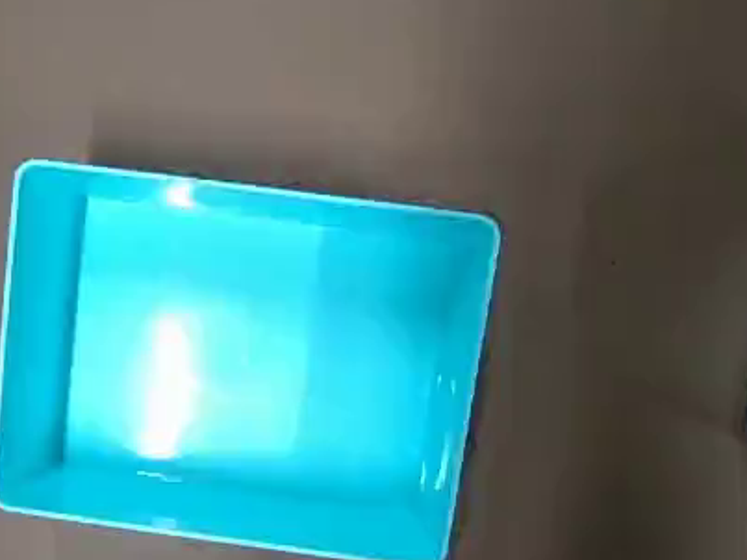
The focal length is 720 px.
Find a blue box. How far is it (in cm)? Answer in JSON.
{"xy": [243, 362], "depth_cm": 57.6}
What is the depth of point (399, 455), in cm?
58.3
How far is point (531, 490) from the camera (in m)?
0.58
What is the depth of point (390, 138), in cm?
55.3
